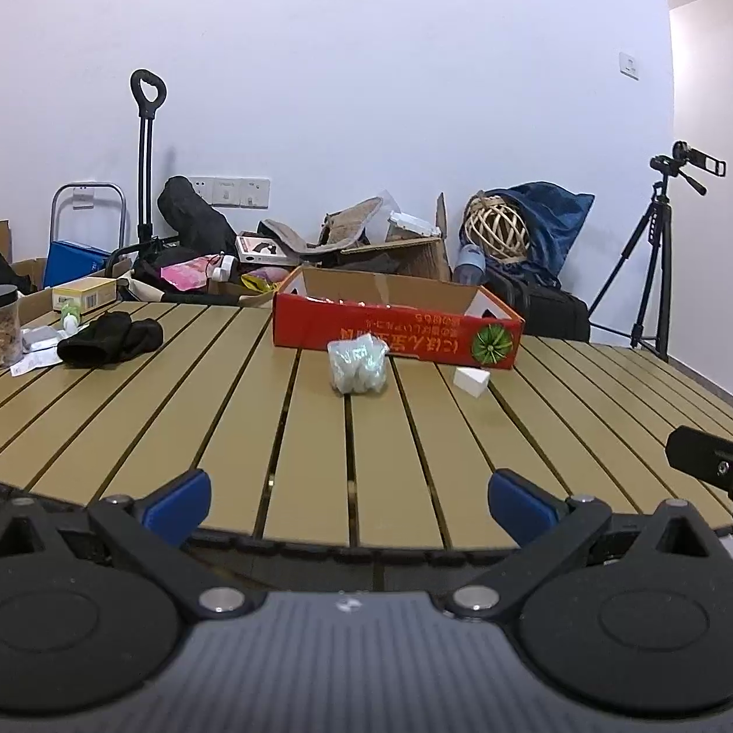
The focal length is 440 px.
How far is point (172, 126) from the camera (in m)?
1.12
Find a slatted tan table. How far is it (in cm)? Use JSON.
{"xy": [180, 442], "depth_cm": 33.8}
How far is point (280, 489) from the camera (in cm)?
29.8
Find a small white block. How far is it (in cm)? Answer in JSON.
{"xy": [471, 381], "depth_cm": 49.4}
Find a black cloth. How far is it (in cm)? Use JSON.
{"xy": [113, 340], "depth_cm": 45.9}
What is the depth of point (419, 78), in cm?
110.3
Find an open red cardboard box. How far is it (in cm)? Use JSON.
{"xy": [395, 328], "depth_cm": 55.6}
